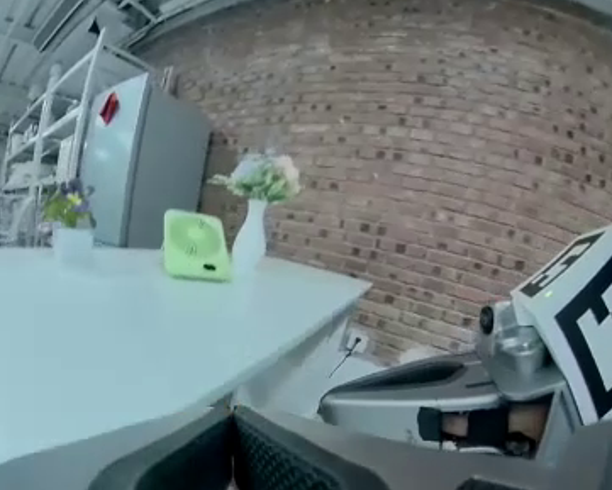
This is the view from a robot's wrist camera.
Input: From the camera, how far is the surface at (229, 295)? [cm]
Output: About 42.6 centimetres.
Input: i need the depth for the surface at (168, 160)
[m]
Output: About 1.198 metres.
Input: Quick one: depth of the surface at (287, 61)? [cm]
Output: About 140.8 centimetres.
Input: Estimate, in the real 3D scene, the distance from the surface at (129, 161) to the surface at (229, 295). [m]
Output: About 0.987 metres.
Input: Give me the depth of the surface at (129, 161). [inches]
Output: About 38.4 inches.
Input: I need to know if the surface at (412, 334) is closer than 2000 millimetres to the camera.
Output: Yes.
